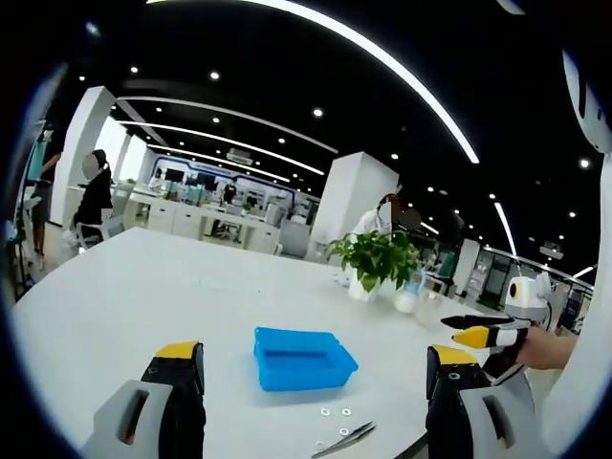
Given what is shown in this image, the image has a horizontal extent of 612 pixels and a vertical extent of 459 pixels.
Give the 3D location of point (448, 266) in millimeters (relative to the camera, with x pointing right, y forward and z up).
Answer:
(1347, 1740, -176)

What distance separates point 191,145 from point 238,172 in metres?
1.667

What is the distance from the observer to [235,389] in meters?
0.235

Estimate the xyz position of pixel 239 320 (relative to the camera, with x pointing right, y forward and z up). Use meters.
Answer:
(-0.186, 0.436, -0.172)

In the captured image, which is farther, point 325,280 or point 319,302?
point 325,280

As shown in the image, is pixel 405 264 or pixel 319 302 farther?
pixel 405 264

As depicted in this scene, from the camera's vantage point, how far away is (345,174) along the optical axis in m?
3.355

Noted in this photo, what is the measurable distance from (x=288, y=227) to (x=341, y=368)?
2502 mm

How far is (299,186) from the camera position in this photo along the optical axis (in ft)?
16.692

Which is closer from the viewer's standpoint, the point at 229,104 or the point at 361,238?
the point at 361,238

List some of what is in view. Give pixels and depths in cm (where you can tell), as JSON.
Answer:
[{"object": "tweezers", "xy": [348, 439]}, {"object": "table", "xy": [144, 297]}, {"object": "blue container", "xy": [304, 359], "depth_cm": 36.8}]

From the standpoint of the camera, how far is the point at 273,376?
0.817 ft

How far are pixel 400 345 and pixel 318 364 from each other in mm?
294

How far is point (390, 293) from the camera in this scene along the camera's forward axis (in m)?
1.129

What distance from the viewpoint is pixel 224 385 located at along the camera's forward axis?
23.4cm

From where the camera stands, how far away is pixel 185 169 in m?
4.253

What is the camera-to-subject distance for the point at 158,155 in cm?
392.3

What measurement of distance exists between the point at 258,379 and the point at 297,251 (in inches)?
99.11
